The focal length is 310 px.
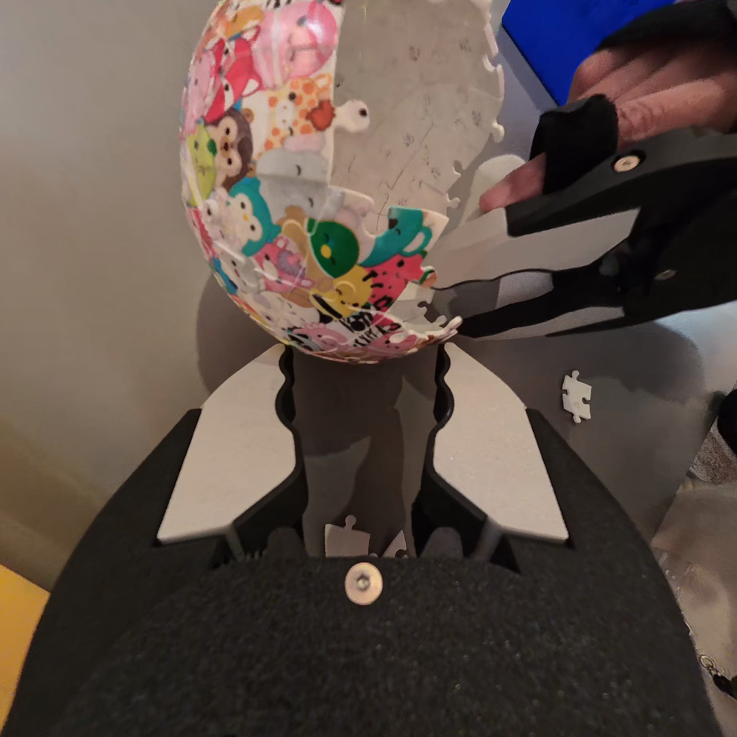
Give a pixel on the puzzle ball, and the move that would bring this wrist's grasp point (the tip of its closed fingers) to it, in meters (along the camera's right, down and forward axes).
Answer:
(294, 223), offset (-0.016, -0.024, -0.071)

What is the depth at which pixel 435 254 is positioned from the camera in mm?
139

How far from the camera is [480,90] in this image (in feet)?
0.349

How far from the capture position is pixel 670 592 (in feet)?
0.171

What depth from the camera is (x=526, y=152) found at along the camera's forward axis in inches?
11.16

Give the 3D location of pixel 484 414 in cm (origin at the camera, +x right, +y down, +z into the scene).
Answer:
(3.3, 1.3, 8.8)

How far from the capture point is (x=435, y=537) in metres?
0.058

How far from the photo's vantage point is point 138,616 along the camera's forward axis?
4.9cm

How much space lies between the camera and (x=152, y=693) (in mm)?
39

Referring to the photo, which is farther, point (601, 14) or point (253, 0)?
point (601, 14)

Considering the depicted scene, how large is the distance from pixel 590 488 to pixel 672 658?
28 millimetres

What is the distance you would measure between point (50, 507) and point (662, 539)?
1.262 feet

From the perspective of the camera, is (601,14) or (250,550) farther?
(601,14)

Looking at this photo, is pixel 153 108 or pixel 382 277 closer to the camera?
pixel 382 277

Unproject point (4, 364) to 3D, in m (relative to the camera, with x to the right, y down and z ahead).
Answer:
(-0.154, -0.002, 0.131)

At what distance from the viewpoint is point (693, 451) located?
0.280 metres

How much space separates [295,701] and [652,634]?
5.3 cm
